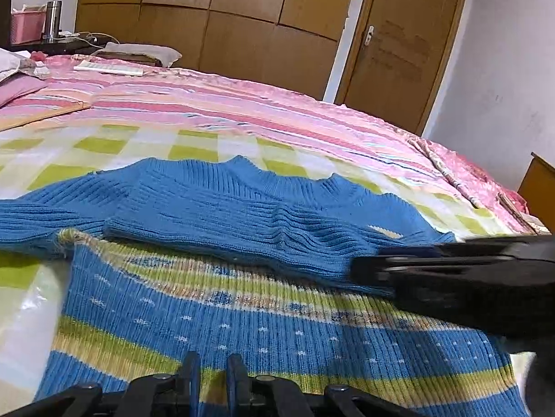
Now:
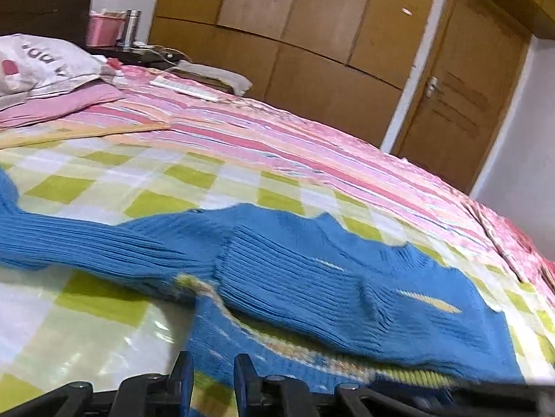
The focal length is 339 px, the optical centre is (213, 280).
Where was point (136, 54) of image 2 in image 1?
[62, 43]
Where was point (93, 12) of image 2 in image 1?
[14, 10]
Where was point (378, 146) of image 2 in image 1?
[317, 97]
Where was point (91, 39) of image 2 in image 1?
[15, 37]
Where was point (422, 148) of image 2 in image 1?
[365, 96]
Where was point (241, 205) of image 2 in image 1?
[143, 161]
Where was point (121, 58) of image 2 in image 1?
[46, 50]
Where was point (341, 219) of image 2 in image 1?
[259, 161]
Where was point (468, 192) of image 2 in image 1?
[418, 133]
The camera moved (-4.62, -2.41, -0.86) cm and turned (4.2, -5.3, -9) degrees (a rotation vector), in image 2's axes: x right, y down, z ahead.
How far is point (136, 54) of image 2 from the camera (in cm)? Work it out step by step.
In image 1: (62, 43)
Lens distortion: too large to triangulate
Estimated depth: about 105.6 cm
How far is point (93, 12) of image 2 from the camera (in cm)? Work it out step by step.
In image 1: (14, 10)
Lens distortion: too large to triangulate
Estimated depth: about 95.4 cm
